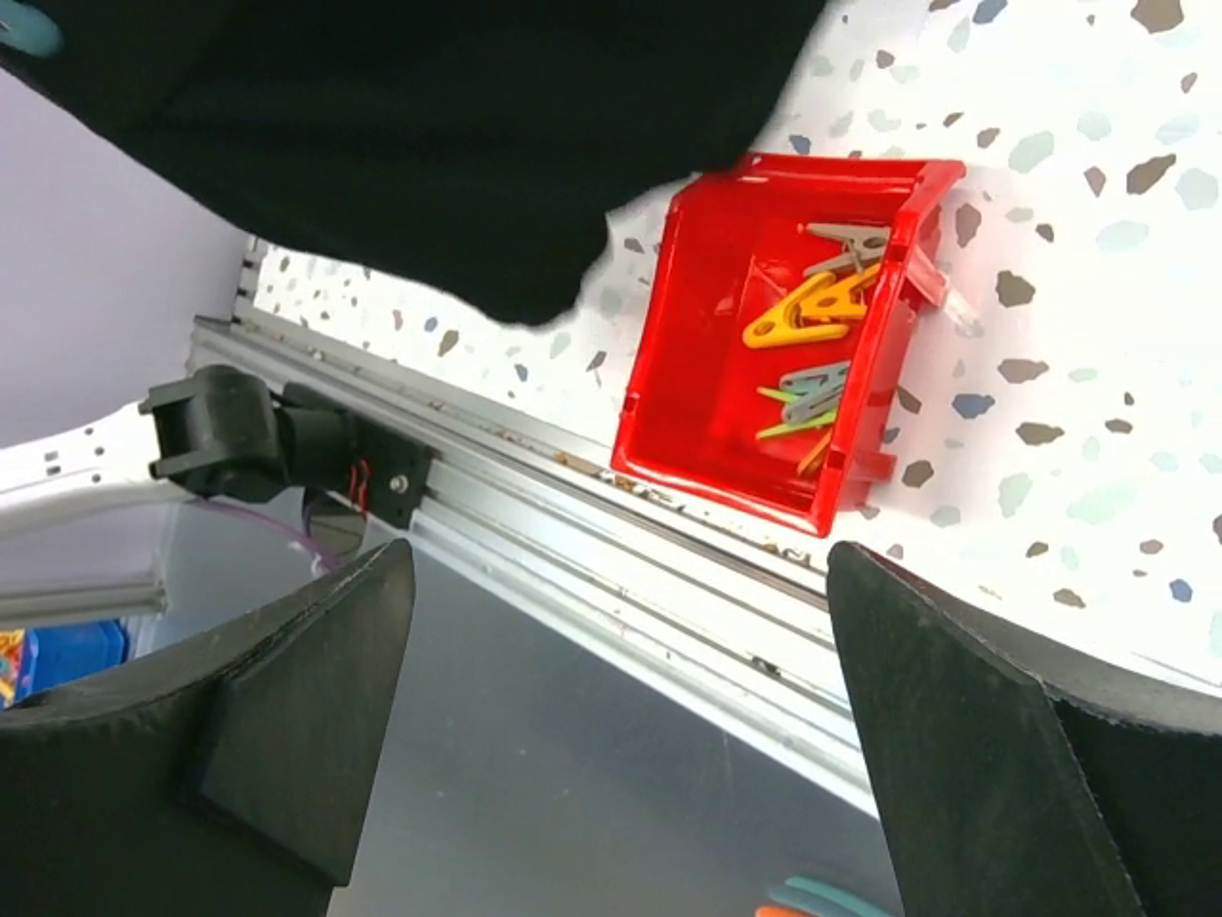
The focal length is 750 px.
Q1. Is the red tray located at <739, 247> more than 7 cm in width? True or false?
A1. true

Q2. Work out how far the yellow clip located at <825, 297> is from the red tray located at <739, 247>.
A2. Close to 5.7 cm.

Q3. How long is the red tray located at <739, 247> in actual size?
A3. About 17.8 cm, I think.

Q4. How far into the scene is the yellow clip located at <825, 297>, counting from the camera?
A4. 38.8 cm or so.

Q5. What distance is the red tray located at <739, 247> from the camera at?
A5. Somewhere near 41.1 cm.

